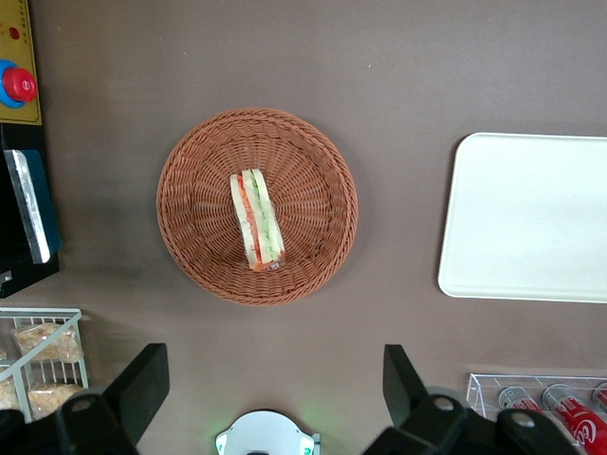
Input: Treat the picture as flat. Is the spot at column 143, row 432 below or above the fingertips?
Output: below
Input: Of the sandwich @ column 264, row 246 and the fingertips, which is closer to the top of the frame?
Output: the sandwich @ column 264, row 246
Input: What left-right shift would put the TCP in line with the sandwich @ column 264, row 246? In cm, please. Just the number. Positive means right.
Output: -4.1
